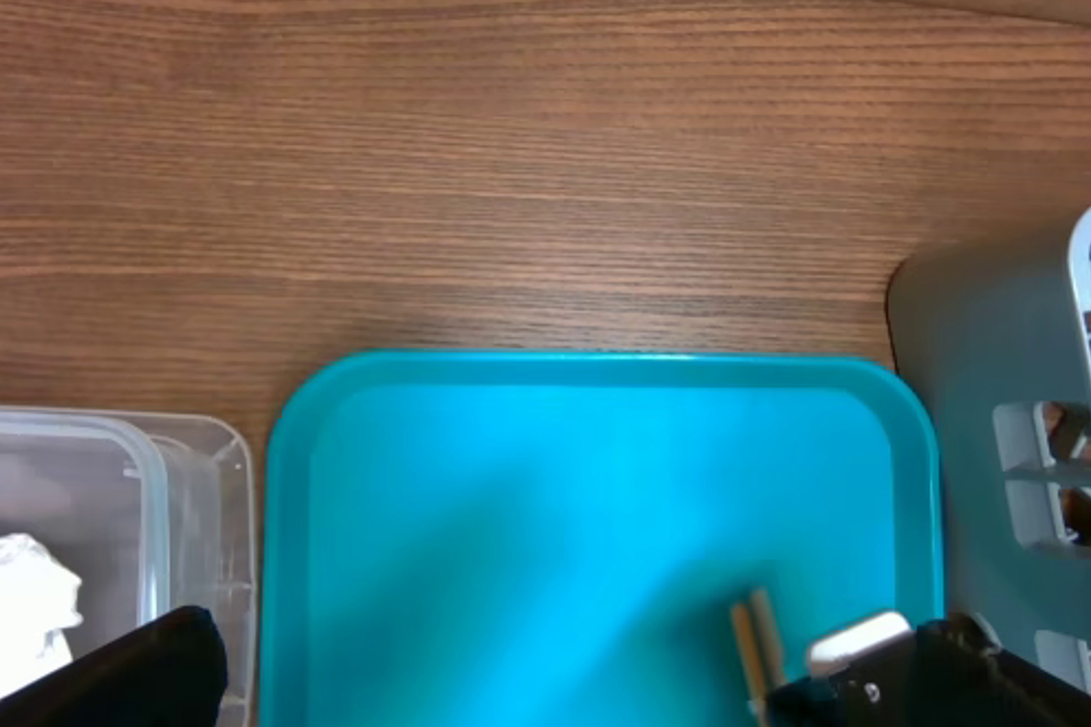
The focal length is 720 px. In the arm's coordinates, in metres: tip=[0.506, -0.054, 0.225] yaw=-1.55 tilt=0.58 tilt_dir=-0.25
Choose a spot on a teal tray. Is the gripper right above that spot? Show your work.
Teal tray: pixel (536, 505)
Where the gripper would land: (473, 517)
Offset right in the image ≈ 0.028 m
Offset up in the image ≈ 0.005 m
Image right, in the arm's axes = (cos(yaw), sin(yaw)) = (cos(-1.55), sin(-1.55)) = (0.021, -1.000)
Image up, in the arm's axes = (-sin(yaw), cos(yaw)) = (1.000, 0.021)
Move = offset right × image right + offset up × image up = 0.028 × (0.021, -1.000) + 0.005 × (1.000, 0.021) = (0.006, -0.028) m
New position = tip + move = (0.506, -0.054) + (0.006, -0.028) = (0.512, -0.082) m
Length of the move = √(0.006² + (-0.028)²) = 0.029 m
Lined up (within 0.02 m)? 0.029 ≥ 0.02, so no
